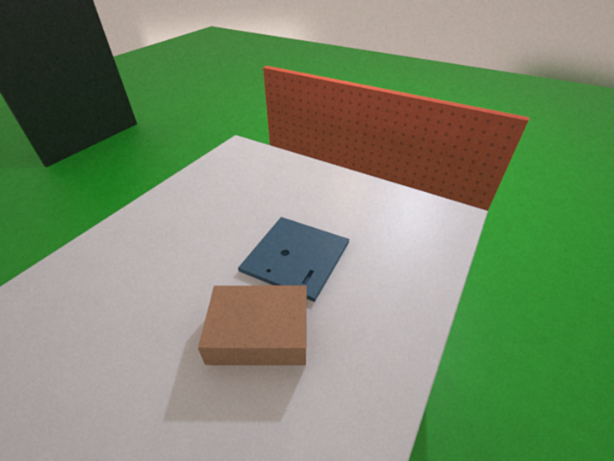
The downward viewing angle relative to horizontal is 43 deg.
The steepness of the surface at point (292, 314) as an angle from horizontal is 0 deg.
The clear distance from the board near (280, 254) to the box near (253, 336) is 9 millimeters.
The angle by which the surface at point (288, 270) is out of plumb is 90 deg.
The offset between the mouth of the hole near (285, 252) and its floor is 8 millimeters.
